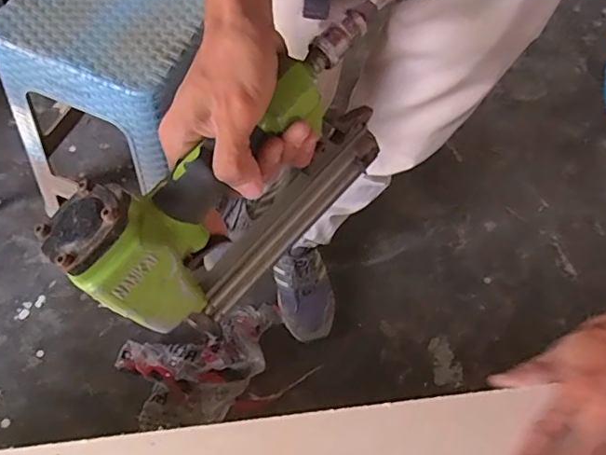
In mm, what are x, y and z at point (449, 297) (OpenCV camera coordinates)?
(290, 145, 1102)

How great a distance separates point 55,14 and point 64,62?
9.0 centimetres

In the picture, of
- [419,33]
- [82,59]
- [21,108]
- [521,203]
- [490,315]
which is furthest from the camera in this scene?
[521,203]

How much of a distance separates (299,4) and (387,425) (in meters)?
0.371

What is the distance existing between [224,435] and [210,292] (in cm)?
10.7

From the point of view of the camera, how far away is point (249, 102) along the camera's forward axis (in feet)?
1.014

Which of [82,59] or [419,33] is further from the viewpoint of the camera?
[82,59]

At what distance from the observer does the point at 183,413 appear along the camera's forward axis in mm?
922

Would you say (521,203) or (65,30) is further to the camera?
(521,203)

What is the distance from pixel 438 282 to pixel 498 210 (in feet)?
0.741

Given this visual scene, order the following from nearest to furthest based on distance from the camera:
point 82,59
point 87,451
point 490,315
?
point 87,451 < point 82,59 < point 490,315

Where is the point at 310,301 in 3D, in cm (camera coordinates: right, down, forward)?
(1.1, 14.1, 99.4)

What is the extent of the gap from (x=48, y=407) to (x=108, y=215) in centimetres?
76.8

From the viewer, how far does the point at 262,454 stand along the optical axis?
1.235ft

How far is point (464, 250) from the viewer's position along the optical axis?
1.160m

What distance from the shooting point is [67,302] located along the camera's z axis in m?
0.976

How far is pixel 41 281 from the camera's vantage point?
3.247 feet

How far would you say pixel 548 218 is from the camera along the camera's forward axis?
118.1 cm

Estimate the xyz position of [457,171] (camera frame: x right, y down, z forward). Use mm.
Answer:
(339, -122, 1239)

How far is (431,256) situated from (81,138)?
80.5 centimetres

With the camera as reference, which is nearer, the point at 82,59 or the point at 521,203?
the point at 82,59

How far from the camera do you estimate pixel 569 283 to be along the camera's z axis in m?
1.143

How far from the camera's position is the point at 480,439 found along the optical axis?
0.402 metres
